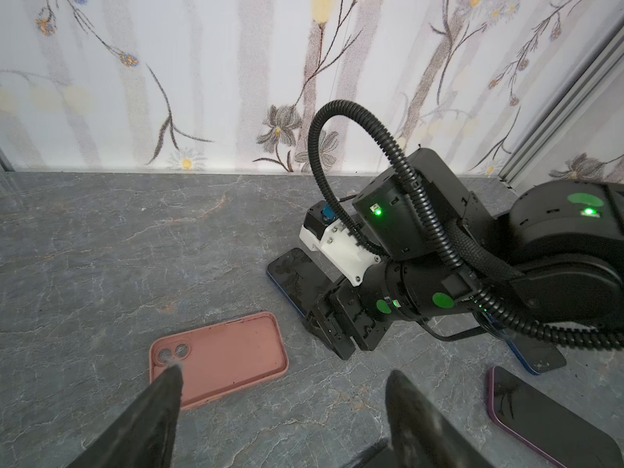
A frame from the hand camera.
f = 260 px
The off-center distance of the pink case located at column 234, row 356 from the gripper centerline is 5.5 centimeters to the left.
The forward distance from the fingertips along the gripper's pointing direction to the dark purple-edged phone located at column 531, row 416 is 12.3 centimeters.
The end effector points straight at the dark purple-edged phone located at column 531, row 416 after shifting 30.2 centimeters to the right and 24.2 centimeters down.
The approach depth from the fingertips to the pink case located at column 234, row 356 is about 15.4 centimeters.
